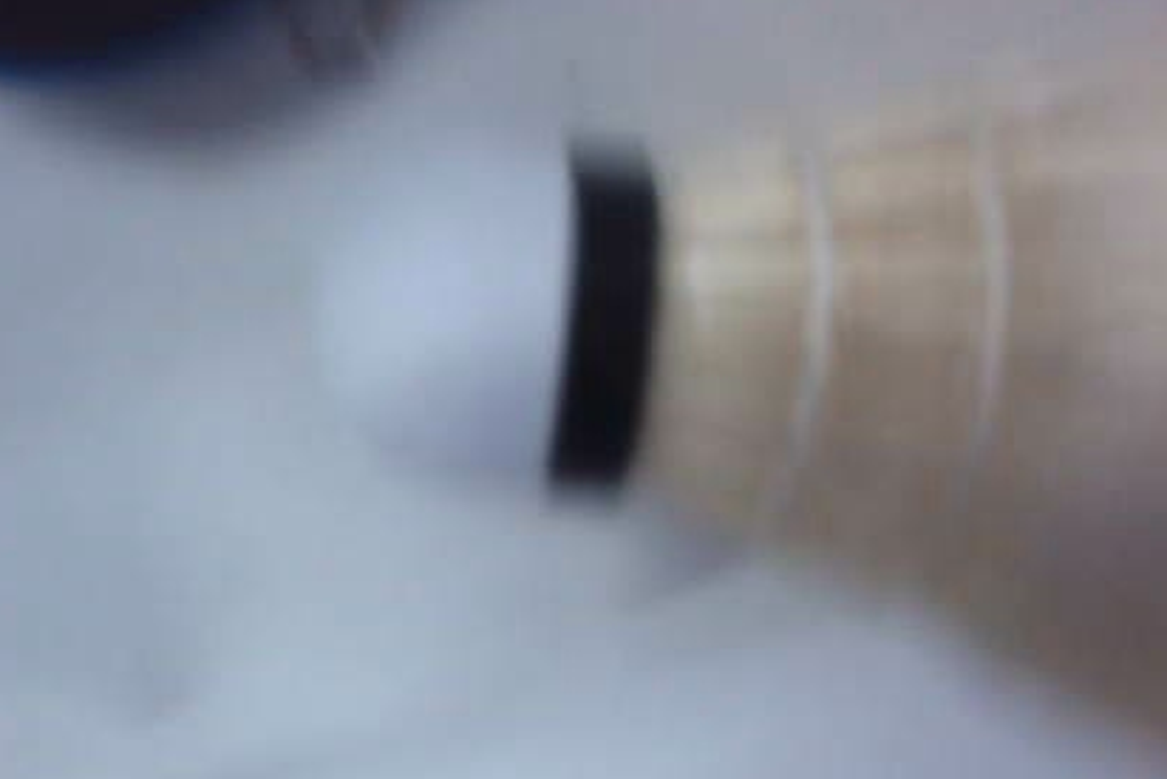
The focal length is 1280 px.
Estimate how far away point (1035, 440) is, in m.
0.14
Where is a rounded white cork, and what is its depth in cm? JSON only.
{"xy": [446, 273], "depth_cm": 11.4}
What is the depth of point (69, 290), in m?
0.11
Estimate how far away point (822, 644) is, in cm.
14.2
